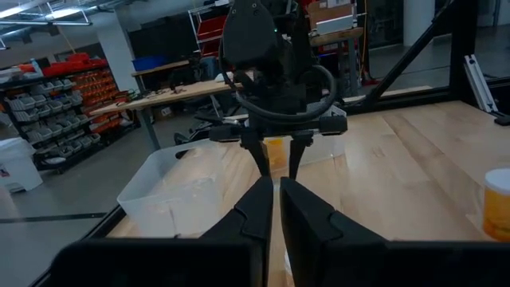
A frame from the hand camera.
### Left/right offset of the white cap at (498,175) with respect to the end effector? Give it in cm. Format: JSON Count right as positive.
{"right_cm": 25.5}

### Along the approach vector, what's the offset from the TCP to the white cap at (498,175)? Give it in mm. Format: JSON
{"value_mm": 157}

